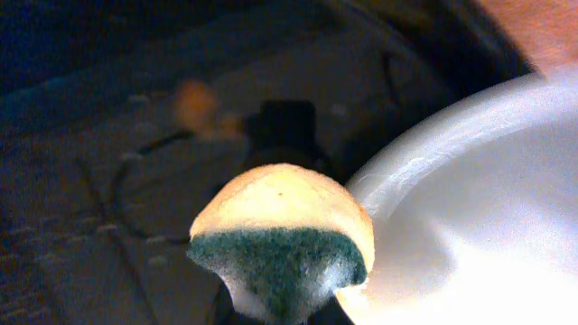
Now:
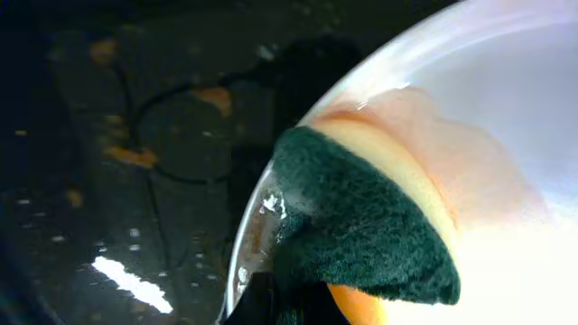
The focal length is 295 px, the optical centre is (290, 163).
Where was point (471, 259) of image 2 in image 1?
out of view
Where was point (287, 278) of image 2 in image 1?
on the gripper
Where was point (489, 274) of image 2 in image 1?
out of view
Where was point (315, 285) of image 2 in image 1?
on the gripper
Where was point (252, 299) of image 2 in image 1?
on the gripper
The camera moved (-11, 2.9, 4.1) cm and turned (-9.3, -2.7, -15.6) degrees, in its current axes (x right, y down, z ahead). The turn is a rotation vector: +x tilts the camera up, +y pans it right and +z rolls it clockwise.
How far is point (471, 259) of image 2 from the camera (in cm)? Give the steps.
Match in image 1: out of view, so can't triangulate
Depth ≈ 10.7 cm
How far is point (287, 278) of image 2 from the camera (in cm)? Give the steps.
Match in image 1: it moves with the camera, so can't triangulate
Depth ≈ 7.5 cm
